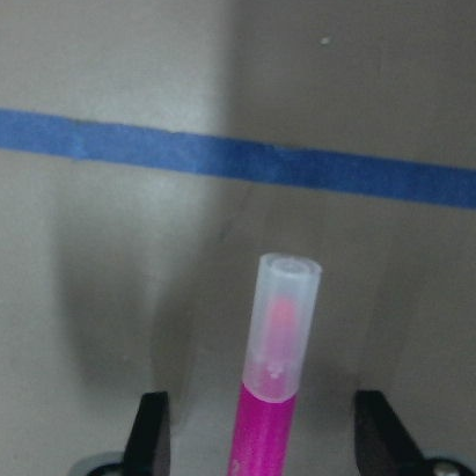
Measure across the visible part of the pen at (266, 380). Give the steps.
Actual span ≈ 1.5 cm
Edge pixels: (242, 376), (298, 386)
Span in pixels = √((298 - 242)² + (386 - 376)²) = 57 px
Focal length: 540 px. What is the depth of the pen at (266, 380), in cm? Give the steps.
Depth = focal length × actual span / span in pixels = 540 × 1.5 / 57 = 14.2 cm
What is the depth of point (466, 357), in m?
0.149
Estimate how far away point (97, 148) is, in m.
0.134
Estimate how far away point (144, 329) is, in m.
0.149
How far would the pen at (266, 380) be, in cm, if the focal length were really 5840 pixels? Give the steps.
Depth = focal length × actual span / span in pixels = 5840 × 1.5 / 57 = 153.7 cm
